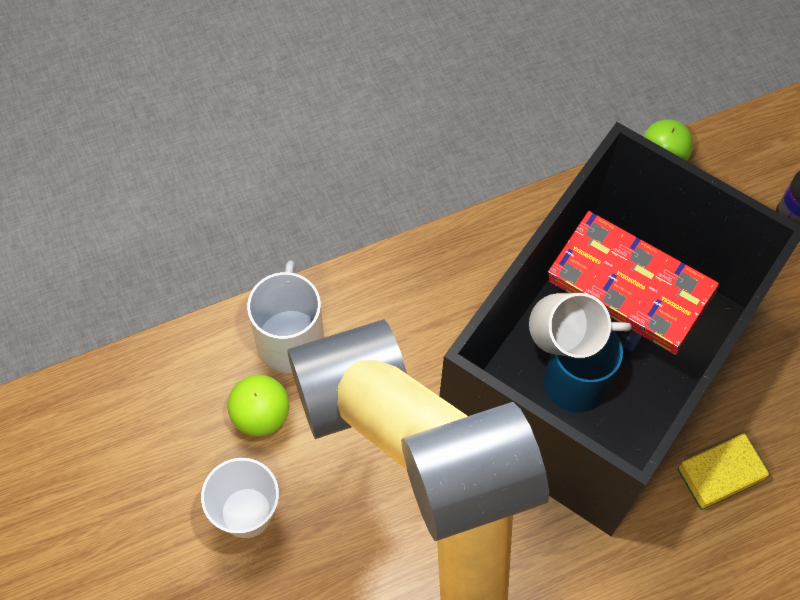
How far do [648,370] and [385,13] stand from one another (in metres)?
1.53

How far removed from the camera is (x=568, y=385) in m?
1.51

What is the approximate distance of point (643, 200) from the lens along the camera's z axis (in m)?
1.58

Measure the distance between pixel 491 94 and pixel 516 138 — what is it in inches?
5.05

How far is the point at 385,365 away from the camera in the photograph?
3.081ft

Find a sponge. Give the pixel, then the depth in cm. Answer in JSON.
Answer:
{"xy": [722, 471], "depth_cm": 151.5}

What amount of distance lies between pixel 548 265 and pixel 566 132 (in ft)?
4.01

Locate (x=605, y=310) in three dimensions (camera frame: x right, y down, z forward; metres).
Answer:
(0.237, 0.012, 1.415)

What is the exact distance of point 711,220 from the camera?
1.53m

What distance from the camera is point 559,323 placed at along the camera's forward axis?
4.886ft

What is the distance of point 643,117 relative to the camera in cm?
276.8

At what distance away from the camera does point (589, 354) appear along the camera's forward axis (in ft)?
4.63

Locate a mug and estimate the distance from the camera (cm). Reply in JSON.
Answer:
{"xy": [284, 316], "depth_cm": 162.6}

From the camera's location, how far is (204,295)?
2.57 metres

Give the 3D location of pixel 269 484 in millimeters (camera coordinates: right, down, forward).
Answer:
(-157, 222, 1479)

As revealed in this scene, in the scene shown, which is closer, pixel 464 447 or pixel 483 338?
pixel 464 447

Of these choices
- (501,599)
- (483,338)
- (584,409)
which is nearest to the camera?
(501,599)

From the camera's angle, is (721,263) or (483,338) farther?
(721,263)

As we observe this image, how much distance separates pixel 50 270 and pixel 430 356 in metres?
1.26
